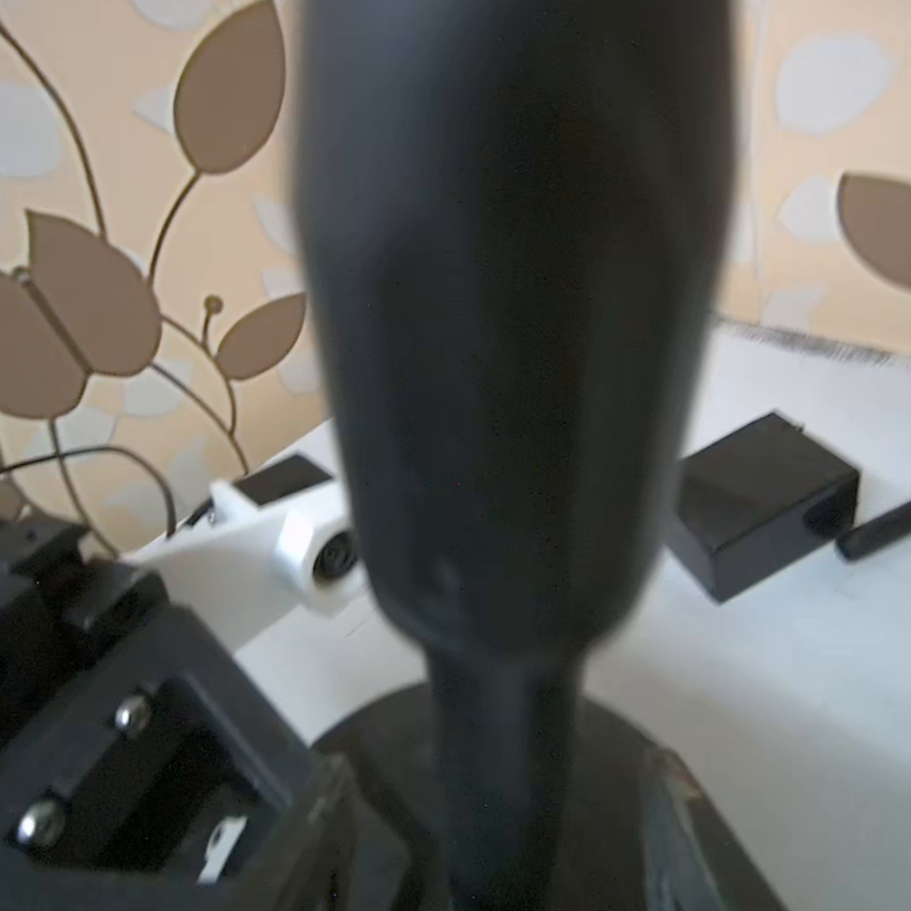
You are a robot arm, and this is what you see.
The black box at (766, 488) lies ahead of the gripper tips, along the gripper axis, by ten inches.
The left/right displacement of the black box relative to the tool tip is six inches to the right.
